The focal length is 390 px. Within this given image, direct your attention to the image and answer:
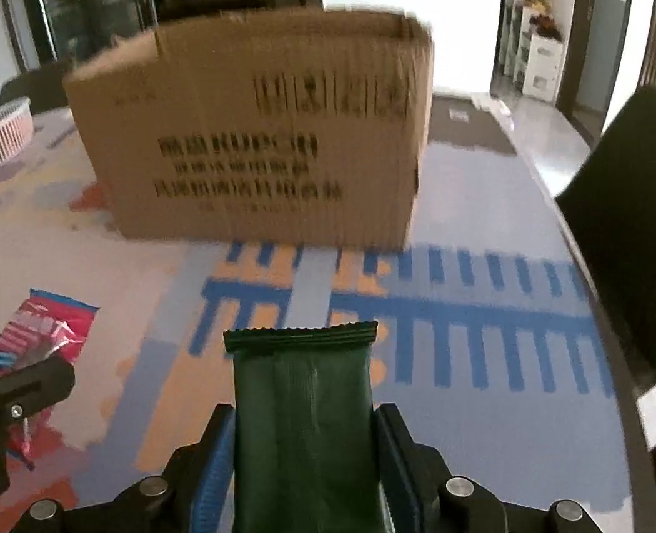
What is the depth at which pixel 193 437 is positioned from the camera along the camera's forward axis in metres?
0.176

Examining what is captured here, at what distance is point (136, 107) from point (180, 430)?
0.191 meters

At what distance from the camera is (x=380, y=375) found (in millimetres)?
204

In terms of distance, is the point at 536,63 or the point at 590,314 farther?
the point at 536,63

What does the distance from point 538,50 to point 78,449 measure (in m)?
3.646

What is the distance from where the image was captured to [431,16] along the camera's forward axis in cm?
106.7

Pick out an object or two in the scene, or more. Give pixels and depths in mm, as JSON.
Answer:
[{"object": "red packet", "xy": [49, 330], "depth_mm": 127}, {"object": "dark green snack packet", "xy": [310, 460], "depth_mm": 91}]

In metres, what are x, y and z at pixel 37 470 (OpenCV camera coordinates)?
(-0.168, 0.113, 0.151)

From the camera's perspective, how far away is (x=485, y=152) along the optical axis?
0.397m

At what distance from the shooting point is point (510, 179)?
1.169 ft

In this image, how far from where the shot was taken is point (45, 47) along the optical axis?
4.292 ft

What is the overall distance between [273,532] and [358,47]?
19.9cm

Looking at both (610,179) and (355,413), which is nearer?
(355,413)

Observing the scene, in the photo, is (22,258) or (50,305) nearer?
(50,305)

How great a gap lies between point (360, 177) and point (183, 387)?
15.9 centimetres

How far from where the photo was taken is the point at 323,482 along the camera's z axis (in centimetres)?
8.7

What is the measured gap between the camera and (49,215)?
33.5 cm

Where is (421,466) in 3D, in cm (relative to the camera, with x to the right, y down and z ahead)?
(2.1, 4.3, 7.4)
